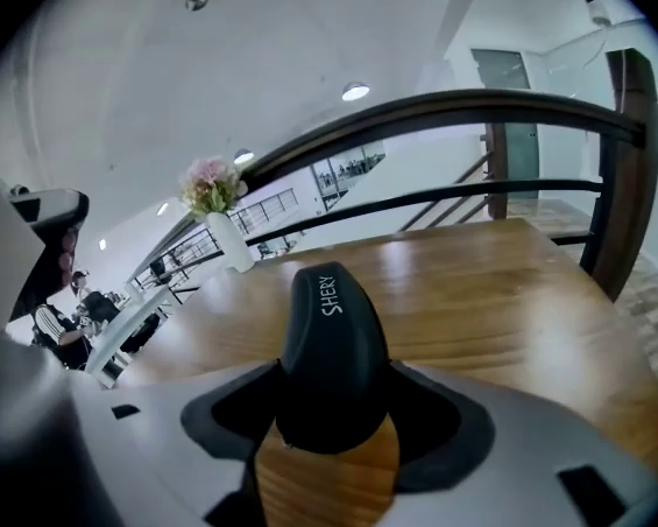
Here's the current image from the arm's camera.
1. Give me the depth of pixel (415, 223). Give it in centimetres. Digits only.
172.2
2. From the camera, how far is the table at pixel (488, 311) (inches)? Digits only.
6.0
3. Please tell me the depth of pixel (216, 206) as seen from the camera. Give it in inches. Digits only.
17.9
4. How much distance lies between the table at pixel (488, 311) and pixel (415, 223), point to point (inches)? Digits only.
70.6
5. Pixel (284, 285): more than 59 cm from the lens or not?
Nope
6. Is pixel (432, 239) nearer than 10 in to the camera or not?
Nope
